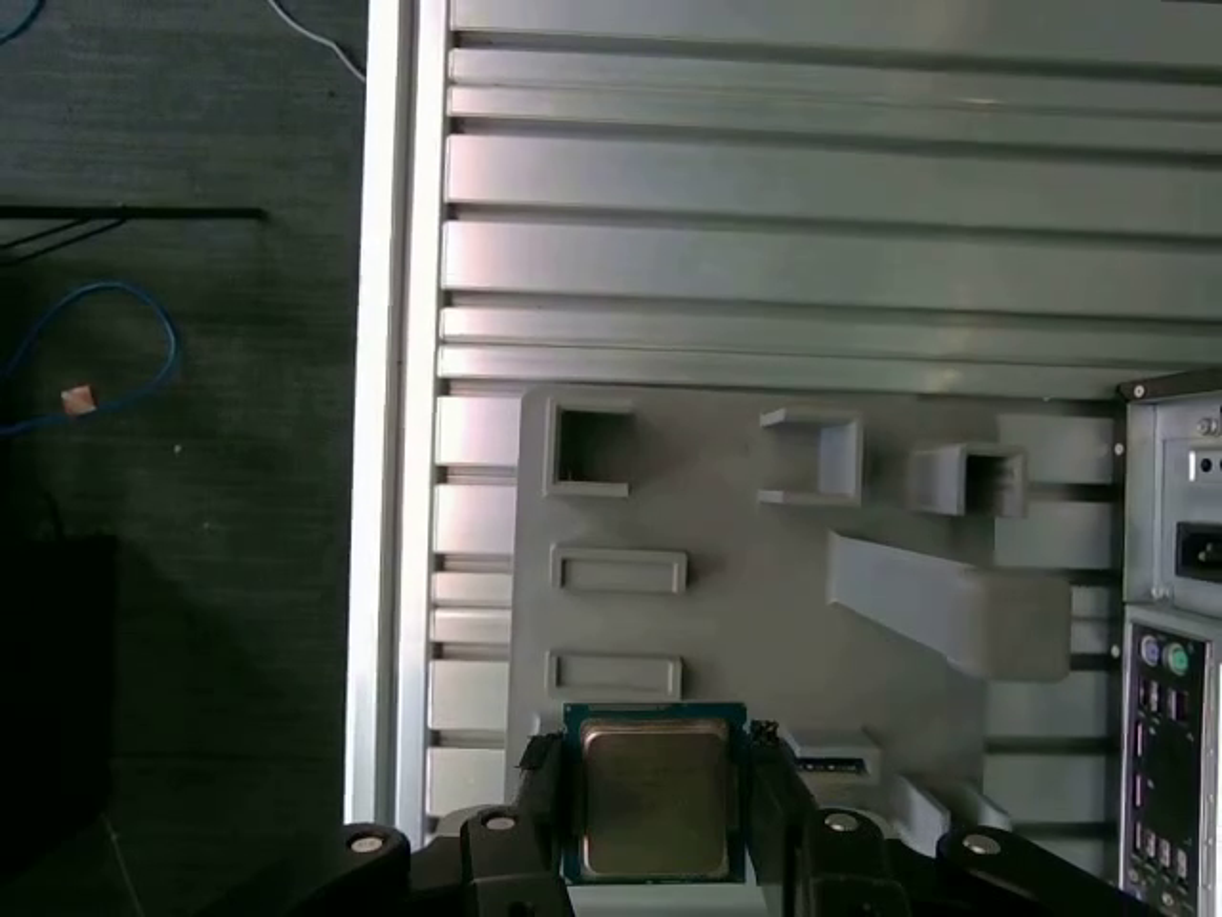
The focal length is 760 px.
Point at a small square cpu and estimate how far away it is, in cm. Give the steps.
Pixel: (655, 788)
Edges: (653, 880), (656, 704)
Span in pixels = √((656 − 653)² + (880 − 704)²) = 176 px
Physical span ≈ 3.4 cm
Distance = focal length × physical span ÷ span in pixels = 760 × 3.4 ÷ 176 = 14.7 cm
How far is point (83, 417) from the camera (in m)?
1.17
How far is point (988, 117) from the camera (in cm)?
35.1
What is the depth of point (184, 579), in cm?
116.9
